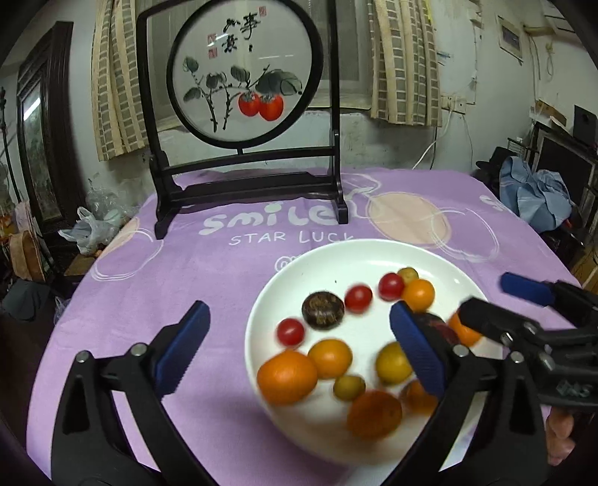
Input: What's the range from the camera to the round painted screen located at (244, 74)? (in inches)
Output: 11.5 in.
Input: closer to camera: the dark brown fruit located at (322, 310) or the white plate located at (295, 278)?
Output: The dark brown fruit is closest.
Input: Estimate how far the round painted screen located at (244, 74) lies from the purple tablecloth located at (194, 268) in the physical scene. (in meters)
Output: About 0.309 m.
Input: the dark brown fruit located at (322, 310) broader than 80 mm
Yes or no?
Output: no
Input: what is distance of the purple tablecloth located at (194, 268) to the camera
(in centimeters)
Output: It's about 29.8 cm away.
